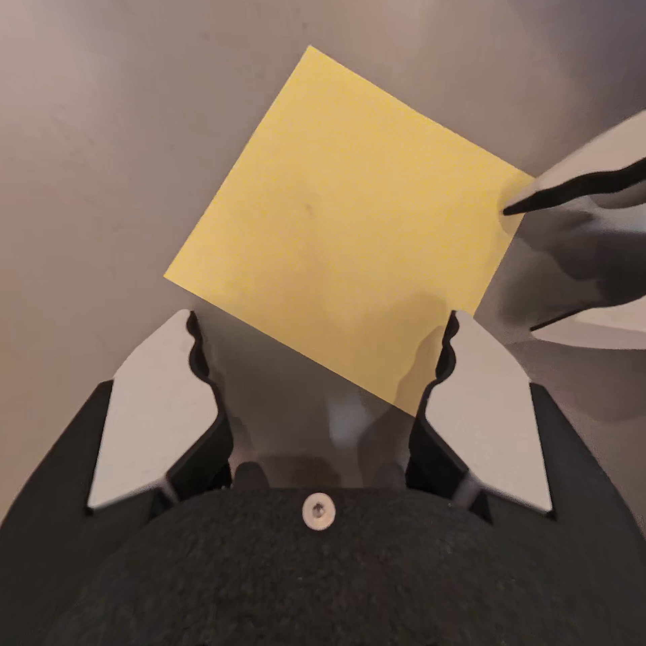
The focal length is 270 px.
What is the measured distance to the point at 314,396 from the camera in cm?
14.0

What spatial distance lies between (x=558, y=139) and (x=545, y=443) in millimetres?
190

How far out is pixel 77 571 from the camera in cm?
4.5

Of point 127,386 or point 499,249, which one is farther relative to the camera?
point 499,249

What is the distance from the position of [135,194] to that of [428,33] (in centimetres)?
19.4

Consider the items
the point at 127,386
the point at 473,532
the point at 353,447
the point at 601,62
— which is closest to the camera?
the point at 473,532

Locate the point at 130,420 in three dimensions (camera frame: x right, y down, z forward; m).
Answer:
(-0.049, 0.025, 0.069)

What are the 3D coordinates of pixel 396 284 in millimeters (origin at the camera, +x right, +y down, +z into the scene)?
(40, -21, 148)

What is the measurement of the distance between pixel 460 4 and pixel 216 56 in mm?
150

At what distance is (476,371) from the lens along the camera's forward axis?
8.4 cm

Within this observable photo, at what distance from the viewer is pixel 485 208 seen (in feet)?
0.507

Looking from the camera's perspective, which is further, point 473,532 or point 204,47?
point 204,47

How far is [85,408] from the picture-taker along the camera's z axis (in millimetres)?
73

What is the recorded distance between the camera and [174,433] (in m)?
0.066

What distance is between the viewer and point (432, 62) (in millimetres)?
160

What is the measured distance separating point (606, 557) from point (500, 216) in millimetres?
157

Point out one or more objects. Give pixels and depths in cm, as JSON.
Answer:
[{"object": "grey table", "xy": [105, 175], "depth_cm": 14.2}]

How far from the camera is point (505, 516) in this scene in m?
0.052
